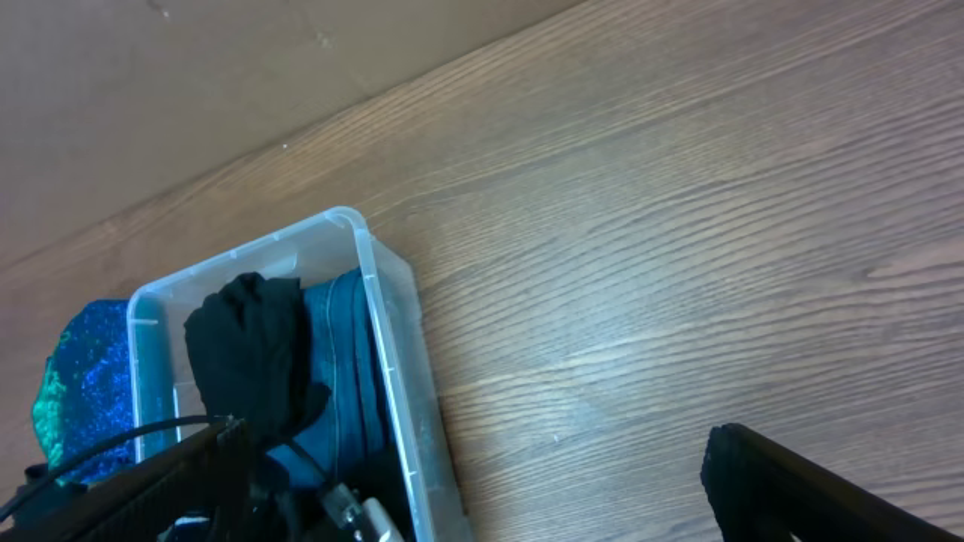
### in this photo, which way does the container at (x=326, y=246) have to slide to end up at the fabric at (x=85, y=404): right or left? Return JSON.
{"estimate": "left"}

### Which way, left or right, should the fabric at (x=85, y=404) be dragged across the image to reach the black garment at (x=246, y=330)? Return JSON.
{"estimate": "right"}

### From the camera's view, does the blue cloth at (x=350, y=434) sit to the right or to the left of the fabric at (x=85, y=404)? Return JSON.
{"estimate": "right"}

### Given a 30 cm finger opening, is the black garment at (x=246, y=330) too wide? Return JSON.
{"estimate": false}

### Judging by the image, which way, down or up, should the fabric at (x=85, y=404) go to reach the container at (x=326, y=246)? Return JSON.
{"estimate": "up"}

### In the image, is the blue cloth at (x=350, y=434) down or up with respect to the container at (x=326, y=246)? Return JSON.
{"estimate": "down"}

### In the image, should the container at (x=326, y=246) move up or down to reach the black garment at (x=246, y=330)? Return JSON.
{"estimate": "down"}

